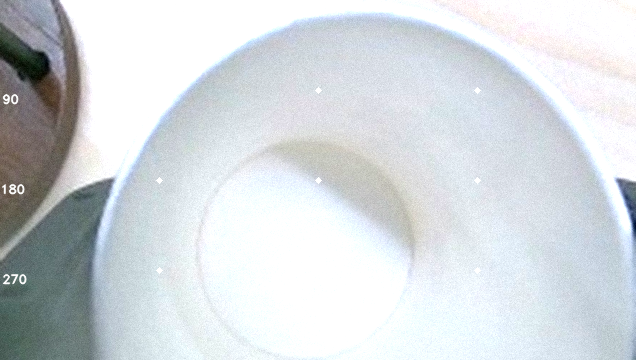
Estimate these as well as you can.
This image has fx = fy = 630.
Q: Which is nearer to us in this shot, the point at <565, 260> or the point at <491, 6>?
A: point at <565, 260>
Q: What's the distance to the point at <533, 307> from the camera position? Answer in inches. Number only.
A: 3.8
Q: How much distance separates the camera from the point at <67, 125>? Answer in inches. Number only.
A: 6.3
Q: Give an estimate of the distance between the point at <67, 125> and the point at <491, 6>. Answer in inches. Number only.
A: 4.6
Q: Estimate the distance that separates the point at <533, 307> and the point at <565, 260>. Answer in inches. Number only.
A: 0.4
